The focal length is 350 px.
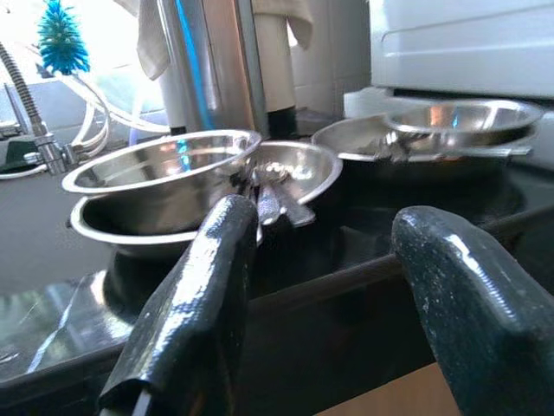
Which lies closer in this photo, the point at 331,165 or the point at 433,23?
the point at 331,165

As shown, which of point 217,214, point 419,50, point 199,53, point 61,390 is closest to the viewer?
point 217,214

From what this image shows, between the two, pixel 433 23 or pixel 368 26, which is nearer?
pixel 433 23

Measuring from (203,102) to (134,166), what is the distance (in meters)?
0.167

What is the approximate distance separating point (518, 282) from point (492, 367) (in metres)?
0.016

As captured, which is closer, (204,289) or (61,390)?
(204,289)

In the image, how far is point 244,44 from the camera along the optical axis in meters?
0.415

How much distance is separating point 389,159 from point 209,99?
242mm

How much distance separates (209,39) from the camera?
0.393 meters

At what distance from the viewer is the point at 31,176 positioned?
506 millimetres

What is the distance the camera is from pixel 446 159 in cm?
25.4

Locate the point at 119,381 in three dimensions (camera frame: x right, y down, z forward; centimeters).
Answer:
(-2.5, 2.8, 5.4)

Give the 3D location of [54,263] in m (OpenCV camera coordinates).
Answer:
(-0.154, 0.041, 0.239)

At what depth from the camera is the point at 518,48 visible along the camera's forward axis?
1.174 ft

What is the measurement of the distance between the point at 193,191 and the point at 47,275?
11.1 centimetres

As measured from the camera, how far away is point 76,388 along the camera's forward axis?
15.7 cm

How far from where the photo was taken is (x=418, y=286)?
0.085 meters

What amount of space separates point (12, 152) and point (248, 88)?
0.406 meters

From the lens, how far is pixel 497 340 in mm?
59

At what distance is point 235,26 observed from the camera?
40.3 cm

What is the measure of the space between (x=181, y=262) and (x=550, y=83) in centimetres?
40.9

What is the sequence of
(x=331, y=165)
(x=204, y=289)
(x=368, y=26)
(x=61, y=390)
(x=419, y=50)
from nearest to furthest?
(x=204, y=289) < (x=61, y=390) < (x=331, y=165) < (x=419, y=50) < (x=368, y=26)

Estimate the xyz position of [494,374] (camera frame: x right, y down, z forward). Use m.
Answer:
(0.038, 0.030, 0.061)
